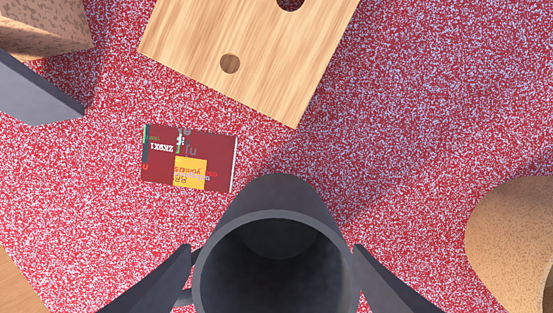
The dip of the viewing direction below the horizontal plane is 81°.
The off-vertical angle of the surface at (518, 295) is 1°.
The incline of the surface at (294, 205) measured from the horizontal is 90°.
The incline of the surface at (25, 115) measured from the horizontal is 61°.
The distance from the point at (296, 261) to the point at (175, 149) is 15 cm.
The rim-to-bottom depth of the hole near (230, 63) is 1 cm.
